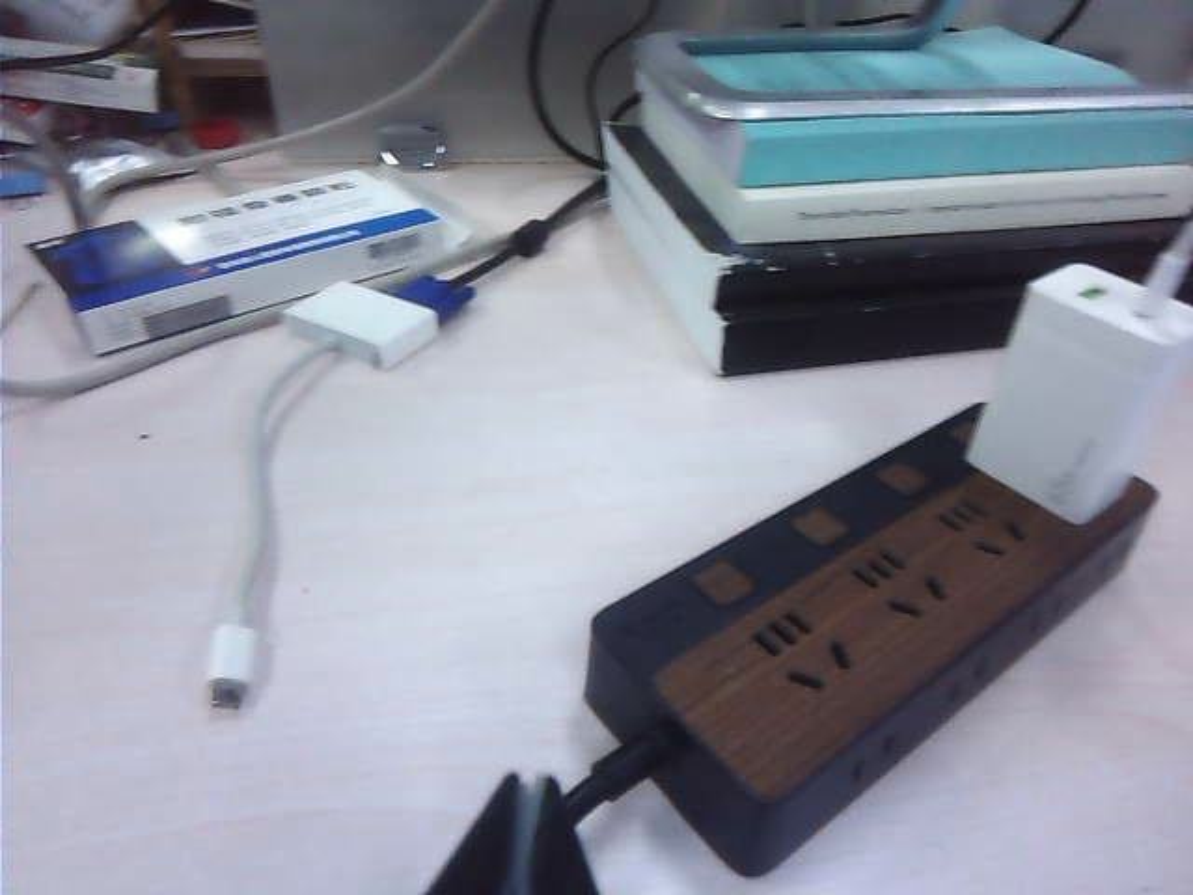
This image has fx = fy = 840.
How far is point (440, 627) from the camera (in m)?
0.267
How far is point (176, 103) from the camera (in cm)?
60.6
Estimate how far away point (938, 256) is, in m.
0.398
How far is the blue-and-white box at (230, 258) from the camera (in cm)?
40.7
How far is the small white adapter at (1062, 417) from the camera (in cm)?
25.5
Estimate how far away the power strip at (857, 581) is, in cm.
23.8
